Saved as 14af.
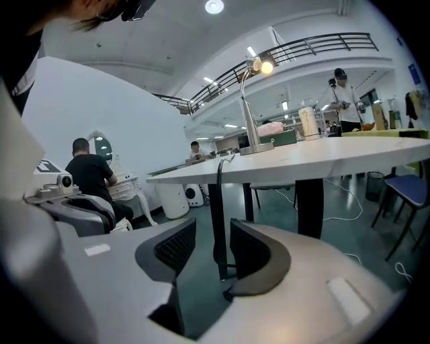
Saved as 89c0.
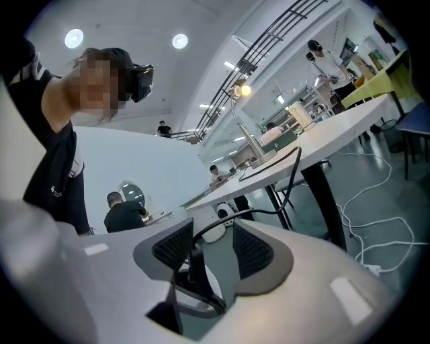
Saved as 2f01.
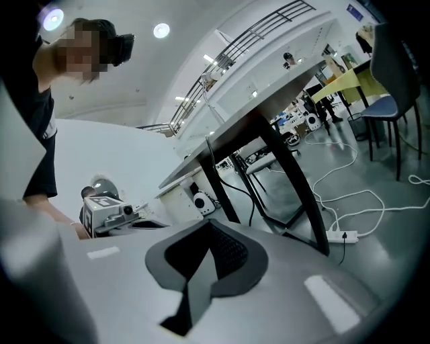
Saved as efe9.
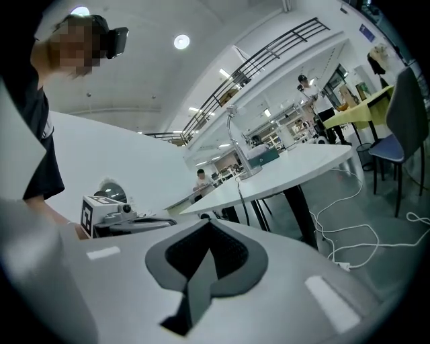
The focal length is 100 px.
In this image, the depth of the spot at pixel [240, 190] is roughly 0.37 m.
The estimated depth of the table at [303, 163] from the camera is 0.23 m.
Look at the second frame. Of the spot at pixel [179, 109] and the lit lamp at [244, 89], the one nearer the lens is the lit lamp at [244, 89].
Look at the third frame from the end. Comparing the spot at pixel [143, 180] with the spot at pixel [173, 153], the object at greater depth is the spot at pixel [173, 153].
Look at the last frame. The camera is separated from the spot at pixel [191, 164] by 5.97 m.
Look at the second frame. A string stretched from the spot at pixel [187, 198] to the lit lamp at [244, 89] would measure 1.94 m.
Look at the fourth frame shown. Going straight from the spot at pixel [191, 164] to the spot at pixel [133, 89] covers 4.90 m.
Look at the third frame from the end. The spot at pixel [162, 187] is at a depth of 1.79 m.
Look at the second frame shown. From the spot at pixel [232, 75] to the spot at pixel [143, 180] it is 4.40 m.
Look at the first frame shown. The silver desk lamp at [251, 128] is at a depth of 0.40 m.
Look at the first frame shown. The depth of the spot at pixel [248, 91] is 2.48 m.
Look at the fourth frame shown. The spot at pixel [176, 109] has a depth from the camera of 4.80 m.
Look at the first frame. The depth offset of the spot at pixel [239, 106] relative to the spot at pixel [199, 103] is -1.03 m.
